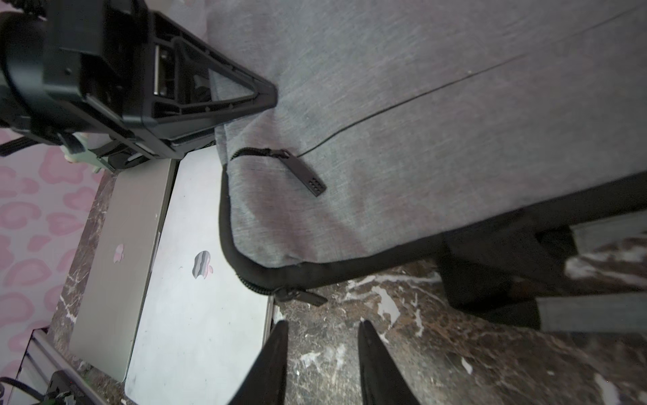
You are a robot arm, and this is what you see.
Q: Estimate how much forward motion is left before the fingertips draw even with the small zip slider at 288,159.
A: About 2.8 inches.
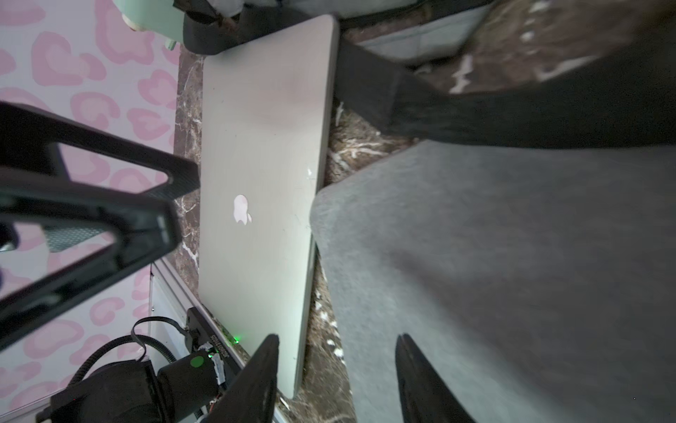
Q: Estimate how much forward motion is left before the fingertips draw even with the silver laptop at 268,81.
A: About 7.0 inches.
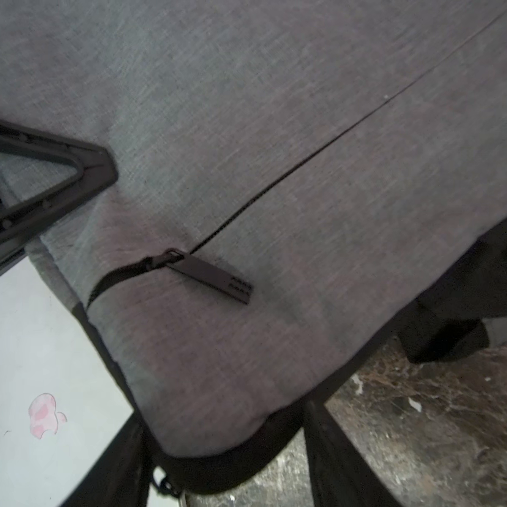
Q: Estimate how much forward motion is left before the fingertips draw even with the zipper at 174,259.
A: About 1.3 inches.
